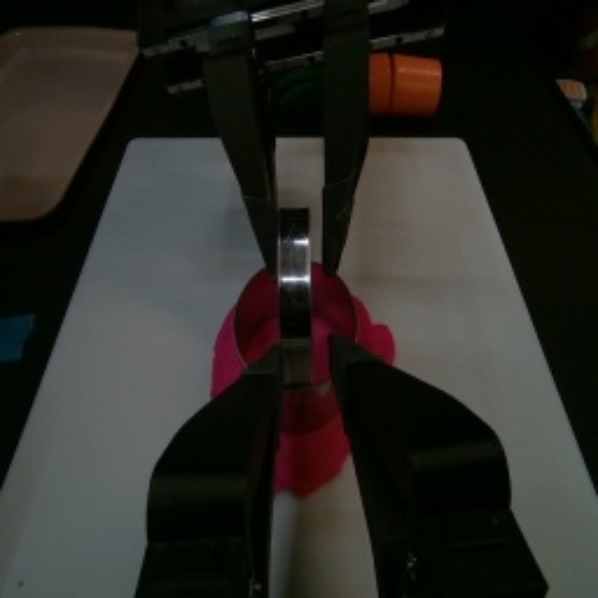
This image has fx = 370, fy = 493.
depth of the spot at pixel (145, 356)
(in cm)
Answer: That's 20.2 cm.
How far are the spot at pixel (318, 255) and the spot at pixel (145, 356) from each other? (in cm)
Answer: About 11.2 cm, straight-line.
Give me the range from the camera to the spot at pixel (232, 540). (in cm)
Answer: Roughly 7.0 cm from the viewpoint.
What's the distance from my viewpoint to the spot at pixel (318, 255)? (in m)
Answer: Roughly 0.233 m.
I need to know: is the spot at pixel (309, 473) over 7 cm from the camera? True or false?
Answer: True
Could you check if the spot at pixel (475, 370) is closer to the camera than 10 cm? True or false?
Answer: False
